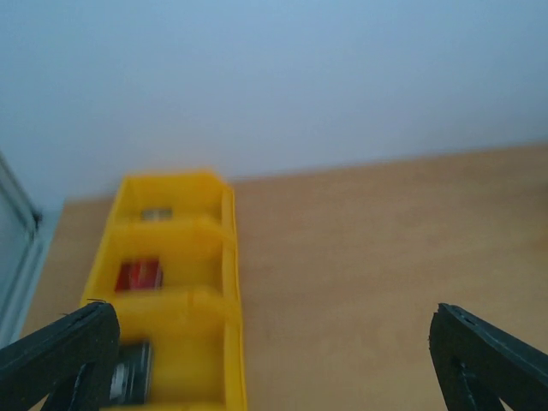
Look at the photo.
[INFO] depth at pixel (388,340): 416 mm
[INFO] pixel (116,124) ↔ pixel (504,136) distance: 812 mm
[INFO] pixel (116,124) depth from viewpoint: 540 mm
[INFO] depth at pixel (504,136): 756 mm
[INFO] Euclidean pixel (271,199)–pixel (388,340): 288 mm
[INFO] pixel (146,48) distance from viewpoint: 471 mm
